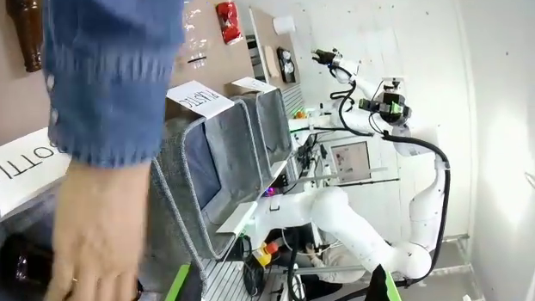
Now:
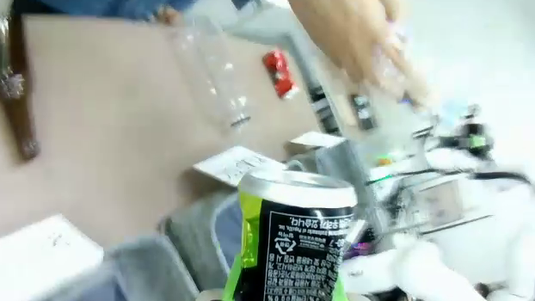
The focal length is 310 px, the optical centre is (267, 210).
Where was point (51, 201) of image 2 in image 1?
[45, 111]
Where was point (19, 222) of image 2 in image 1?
[17, 128]
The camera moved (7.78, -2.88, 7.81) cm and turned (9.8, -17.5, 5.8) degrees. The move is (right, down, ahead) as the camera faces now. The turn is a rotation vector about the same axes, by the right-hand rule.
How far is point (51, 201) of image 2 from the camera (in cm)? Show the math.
Match in image 1: (45, 111)
Lens distortion: too large to triangulate
Depth ≈ 29.9 cm
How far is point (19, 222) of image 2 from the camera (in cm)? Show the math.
Match in image 1: (17, 128)
Lens distortion: too large to triangulate
Depth ≈ 26.1 cm
